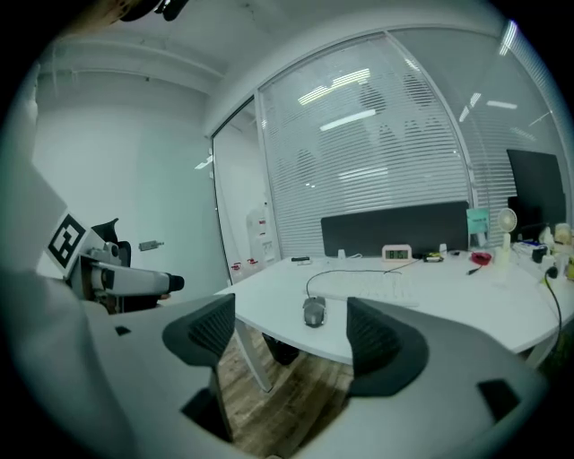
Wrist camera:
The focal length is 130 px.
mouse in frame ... Yes.
